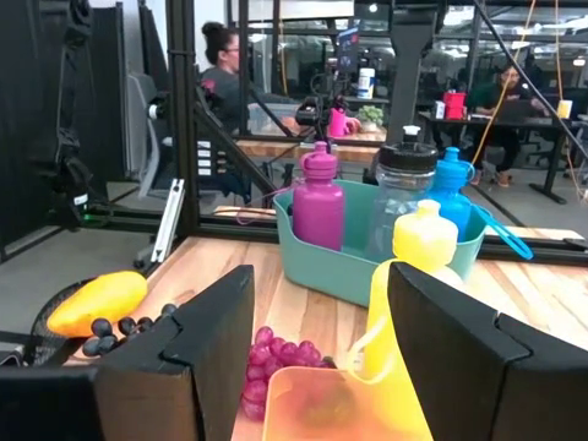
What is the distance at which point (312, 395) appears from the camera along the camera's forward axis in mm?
314

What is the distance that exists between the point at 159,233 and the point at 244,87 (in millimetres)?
1291

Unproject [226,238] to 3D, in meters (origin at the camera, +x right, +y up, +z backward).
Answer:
(-0.123, -0.032, -0.725)

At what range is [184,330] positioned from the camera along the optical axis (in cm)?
6.9

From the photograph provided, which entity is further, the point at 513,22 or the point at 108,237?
the point at 513,22

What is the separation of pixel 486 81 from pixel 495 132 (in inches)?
26.16

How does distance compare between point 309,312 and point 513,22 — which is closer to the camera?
point 309,312

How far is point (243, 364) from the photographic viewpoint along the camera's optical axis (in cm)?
9.0

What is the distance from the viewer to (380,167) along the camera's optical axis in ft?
1.552

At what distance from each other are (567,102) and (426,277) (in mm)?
4430

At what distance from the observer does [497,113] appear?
360.5 cm

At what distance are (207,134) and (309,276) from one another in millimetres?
303

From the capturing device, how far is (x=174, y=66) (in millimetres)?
630

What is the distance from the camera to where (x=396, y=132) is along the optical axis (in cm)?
64.9

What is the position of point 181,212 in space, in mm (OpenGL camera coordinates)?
(-200, 14, -710)

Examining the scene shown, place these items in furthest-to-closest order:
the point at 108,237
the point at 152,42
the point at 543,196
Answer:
the point at 543,196 > the point at 152,42 > the point at 108,237

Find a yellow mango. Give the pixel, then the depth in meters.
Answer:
(98, 300), 0.445 meters

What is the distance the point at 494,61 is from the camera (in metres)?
4.267
